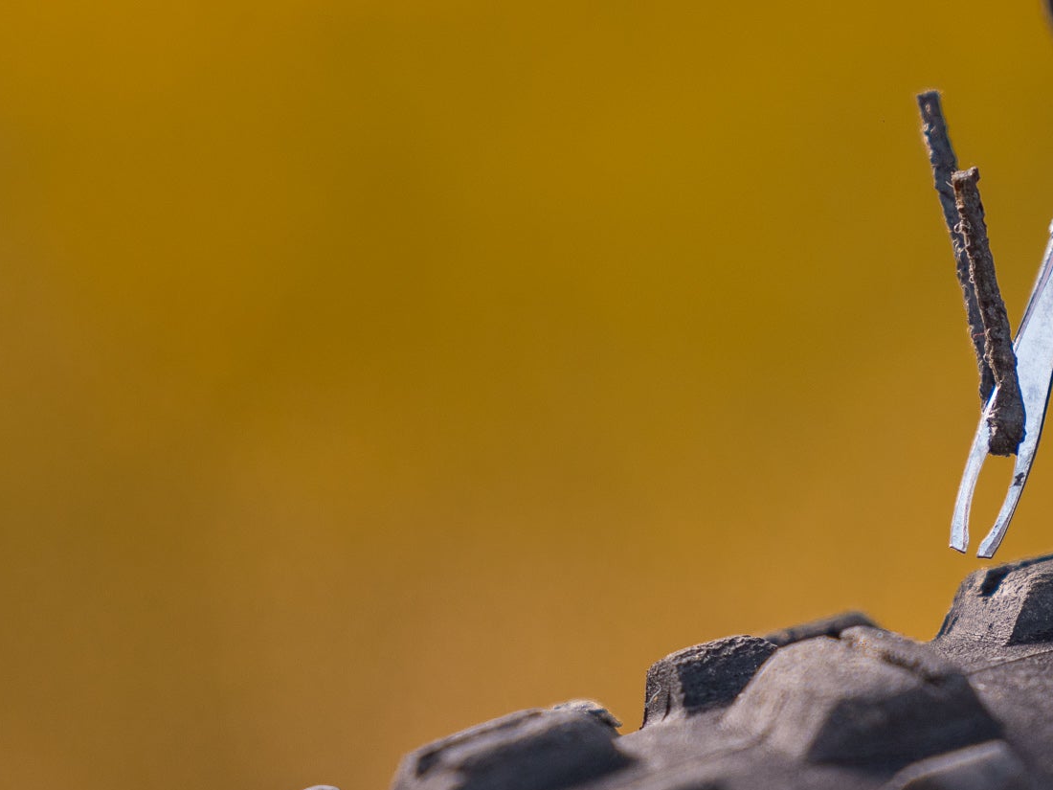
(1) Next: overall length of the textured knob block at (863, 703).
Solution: 1.2 cm
